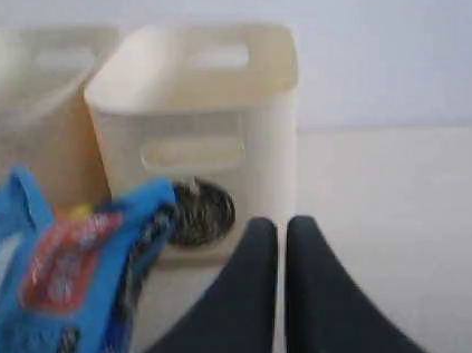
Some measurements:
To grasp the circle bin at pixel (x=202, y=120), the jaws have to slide left.
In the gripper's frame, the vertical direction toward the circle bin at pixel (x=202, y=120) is down.
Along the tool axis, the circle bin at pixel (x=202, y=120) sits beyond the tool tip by 11.4 inches.
